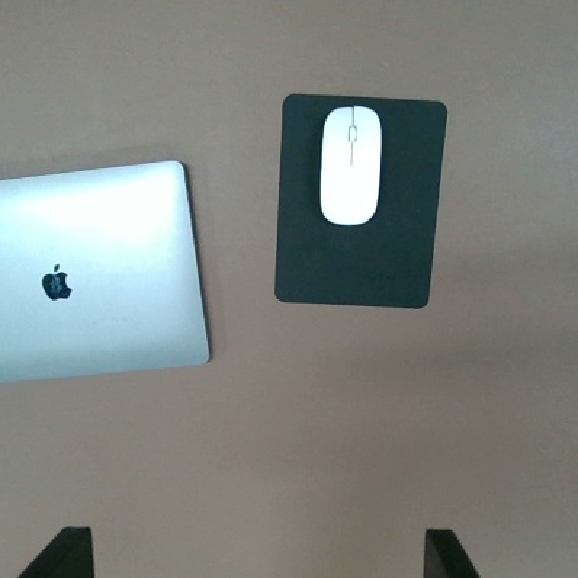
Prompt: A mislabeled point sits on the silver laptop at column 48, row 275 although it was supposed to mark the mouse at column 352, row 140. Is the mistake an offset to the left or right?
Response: left

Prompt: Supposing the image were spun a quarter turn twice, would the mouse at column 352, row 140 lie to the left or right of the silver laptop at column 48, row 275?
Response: left

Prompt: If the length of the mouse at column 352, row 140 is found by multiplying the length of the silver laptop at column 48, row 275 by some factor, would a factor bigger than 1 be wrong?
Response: yes

